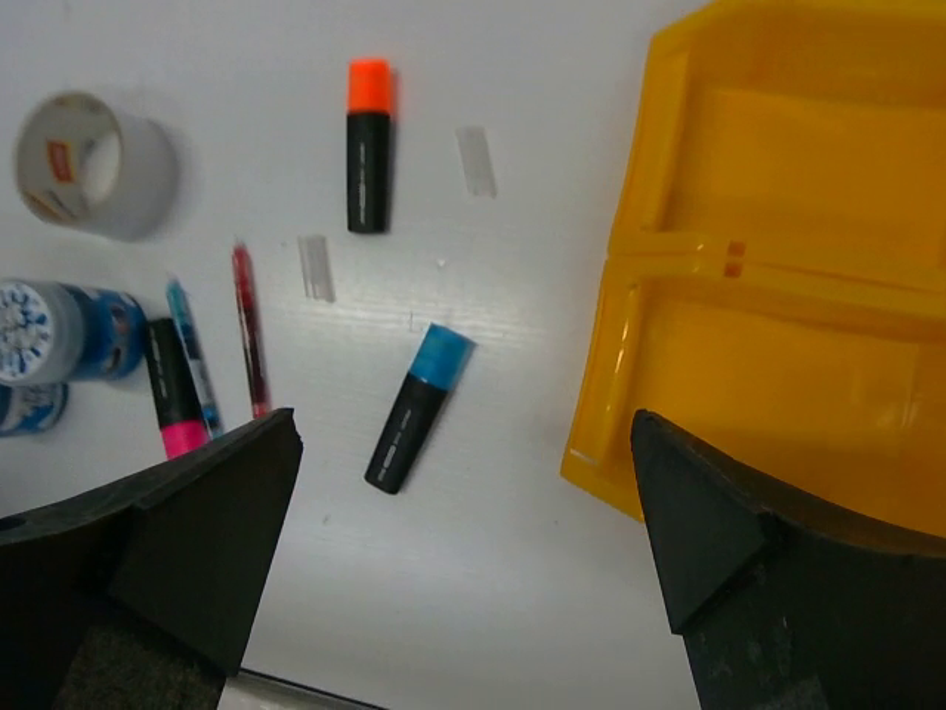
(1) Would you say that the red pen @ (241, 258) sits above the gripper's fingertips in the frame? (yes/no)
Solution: Yes.
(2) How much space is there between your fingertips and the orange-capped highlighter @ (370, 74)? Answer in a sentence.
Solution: I'd put it at 28.0 centimetres.
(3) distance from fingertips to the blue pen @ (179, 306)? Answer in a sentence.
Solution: The gap is 31.4 centimetres.
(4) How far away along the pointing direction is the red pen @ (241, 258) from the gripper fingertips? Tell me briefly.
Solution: Roughly 20.9 centimetres.
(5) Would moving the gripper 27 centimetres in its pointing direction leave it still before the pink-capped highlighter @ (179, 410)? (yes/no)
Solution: No.
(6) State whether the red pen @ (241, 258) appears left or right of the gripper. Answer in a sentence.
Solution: I'm going with left.
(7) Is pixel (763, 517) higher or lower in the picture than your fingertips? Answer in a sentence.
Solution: Pixel (763, 517) is lower in the picture.
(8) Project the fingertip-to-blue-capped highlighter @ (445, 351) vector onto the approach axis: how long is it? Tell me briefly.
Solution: 13.6 centimetres in the pointing direction.
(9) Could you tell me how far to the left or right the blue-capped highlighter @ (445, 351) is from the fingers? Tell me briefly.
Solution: 1.8 centimetres to the left or so.
